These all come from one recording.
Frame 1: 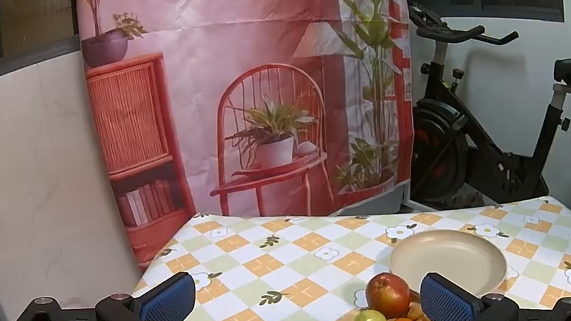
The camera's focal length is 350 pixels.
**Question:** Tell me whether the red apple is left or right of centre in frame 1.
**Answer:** right

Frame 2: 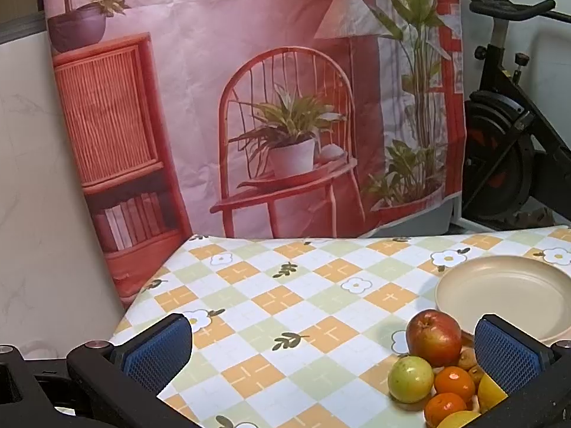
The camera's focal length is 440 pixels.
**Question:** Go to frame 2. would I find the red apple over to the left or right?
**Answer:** right

